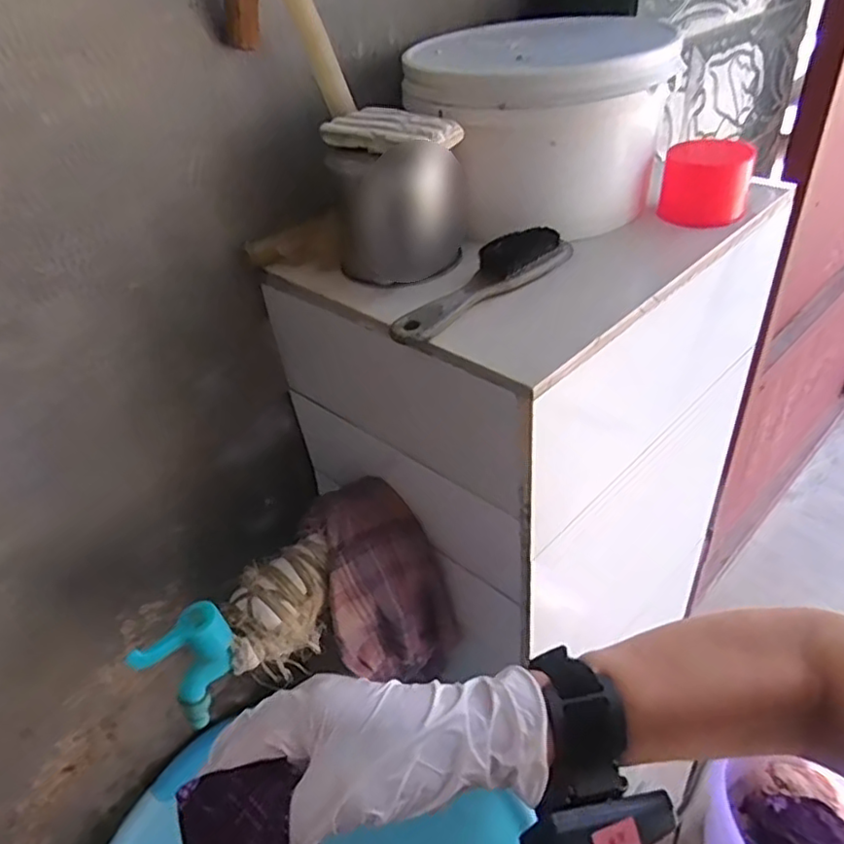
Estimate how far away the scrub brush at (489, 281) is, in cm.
42.8
